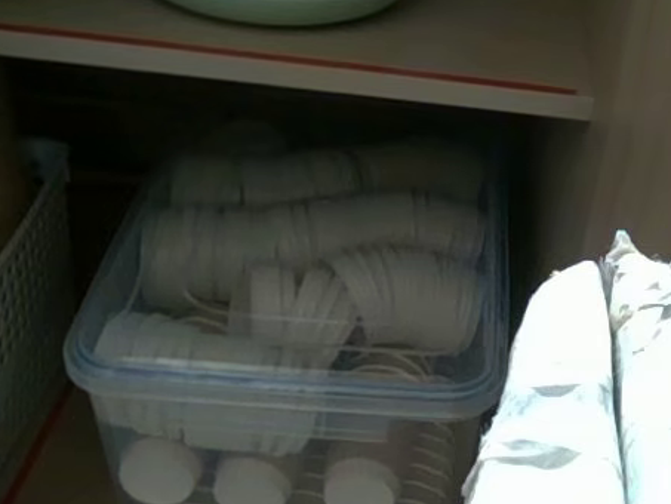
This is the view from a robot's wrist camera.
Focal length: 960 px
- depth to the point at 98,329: 0.710 m
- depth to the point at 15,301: 0.850 m
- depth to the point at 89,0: 0.653 m
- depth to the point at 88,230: 1.016 m
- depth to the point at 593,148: 0.552 m
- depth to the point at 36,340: 0.900 m
